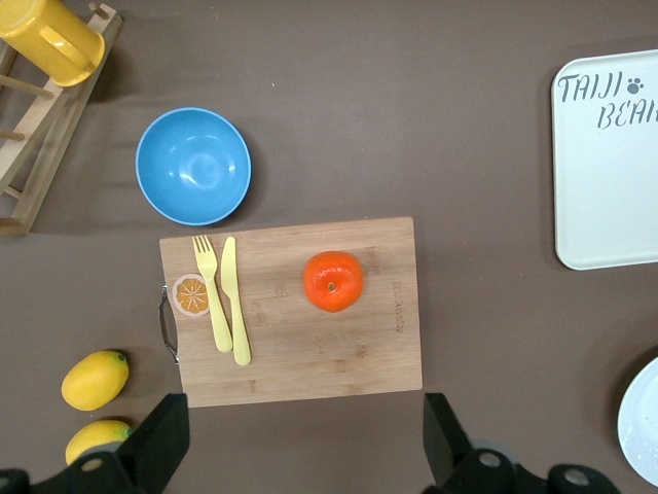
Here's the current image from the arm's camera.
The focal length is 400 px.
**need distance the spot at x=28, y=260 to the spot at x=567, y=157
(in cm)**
72.4 centimeters

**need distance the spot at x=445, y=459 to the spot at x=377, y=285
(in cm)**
40.5 centimeters

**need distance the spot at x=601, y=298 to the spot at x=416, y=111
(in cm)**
35.6 centimeters

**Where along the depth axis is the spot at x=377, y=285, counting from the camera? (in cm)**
52.3 centimeters

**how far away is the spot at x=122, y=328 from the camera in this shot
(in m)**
0.547 meters

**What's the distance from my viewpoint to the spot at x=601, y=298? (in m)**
0.537 meters

